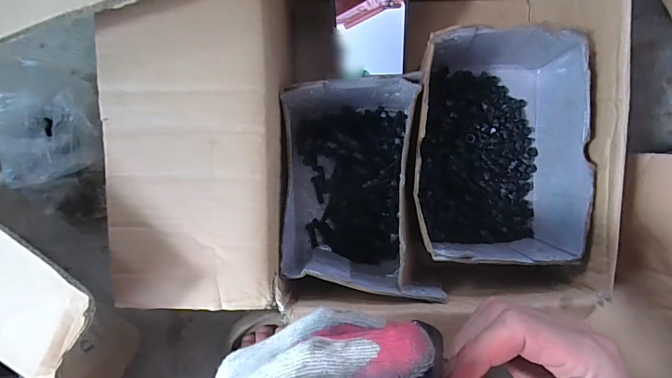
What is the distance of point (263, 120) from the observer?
1.052ft

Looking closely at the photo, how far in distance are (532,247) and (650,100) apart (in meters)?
0.254

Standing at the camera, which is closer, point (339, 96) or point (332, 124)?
point (339, 96)

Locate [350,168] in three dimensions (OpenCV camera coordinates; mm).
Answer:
(17, -22, 444)

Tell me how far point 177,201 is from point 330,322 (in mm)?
192

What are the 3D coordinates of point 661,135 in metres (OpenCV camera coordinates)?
(0.388, -0.064, 0.451)

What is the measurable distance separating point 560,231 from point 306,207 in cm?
26.2

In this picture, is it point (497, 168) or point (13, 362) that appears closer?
point (13, 362)

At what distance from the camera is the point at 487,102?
0.426 metres

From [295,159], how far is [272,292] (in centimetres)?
16.3

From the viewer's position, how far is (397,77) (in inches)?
13.95

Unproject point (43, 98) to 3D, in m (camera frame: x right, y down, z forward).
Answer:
(-0.265, -0.082, 0.376)

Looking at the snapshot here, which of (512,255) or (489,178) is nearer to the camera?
(512,255)

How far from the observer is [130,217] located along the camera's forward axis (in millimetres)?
337

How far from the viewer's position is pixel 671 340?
0.345 m

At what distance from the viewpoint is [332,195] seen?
44.7cm

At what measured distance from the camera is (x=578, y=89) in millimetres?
344

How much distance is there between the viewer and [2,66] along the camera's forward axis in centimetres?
46.2

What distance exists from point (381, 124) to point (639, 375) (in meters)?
0.359

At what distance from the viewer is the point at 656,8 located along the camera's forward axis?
1.444ft

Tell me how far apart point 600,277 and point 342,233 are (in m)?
0.248
